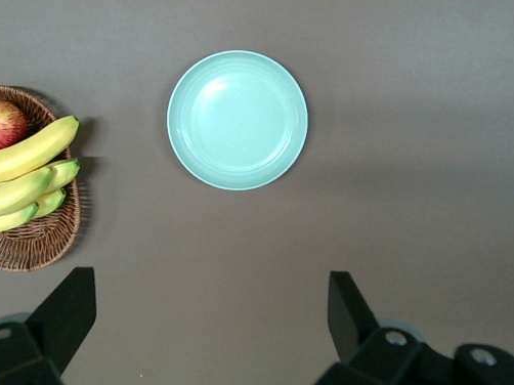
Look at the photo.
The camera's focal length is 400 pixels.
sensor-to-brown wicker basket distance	61.2 cm.
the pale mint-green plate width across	19.9 cm.
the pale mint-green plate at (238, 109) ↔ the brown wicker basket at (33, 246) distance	38.2 cm.
